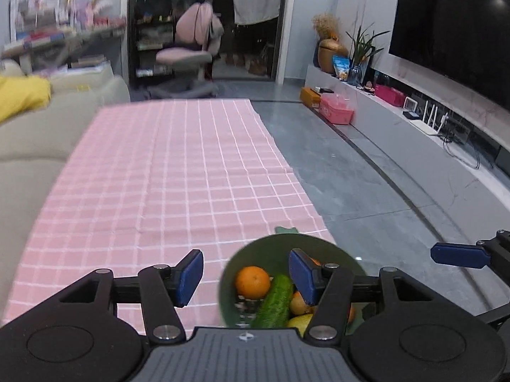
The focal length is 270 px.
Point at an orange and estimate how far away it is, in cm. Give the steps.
Position in the image: (253, 281)
Endpoints: (235, 282), (270, 282)
Span in the image = 270 - 235 = 35 px
Actual span ≈ 4.5 cm
Depth = focal length × actual span / span in the image = 270 × 4.5 / 35 = 34.7 cm
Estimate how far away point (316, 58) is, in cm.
245.9
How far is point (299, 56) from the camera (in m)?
2.707
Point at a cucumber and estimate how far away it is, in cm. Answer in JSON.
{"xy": [273, 314], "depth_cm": 27.5}
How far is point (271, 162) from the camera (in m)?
0.660
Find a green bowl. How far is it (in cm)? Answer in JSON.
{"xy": [269, 252], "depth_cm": 35.7}
